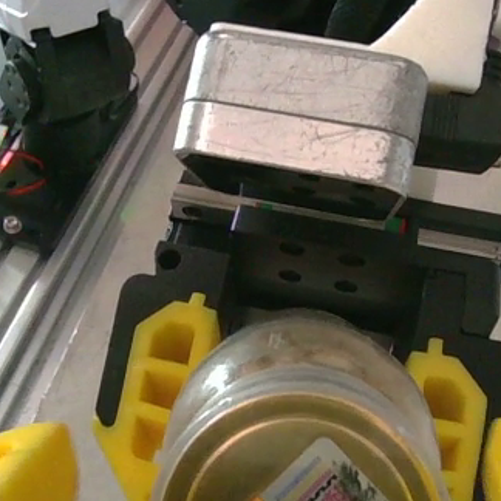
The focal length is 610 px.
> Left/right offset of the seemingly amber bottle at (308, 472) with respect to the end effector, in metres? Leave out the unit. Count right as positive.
+0.004
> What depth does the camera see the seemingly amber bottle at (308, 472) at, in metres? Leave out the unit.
0.077
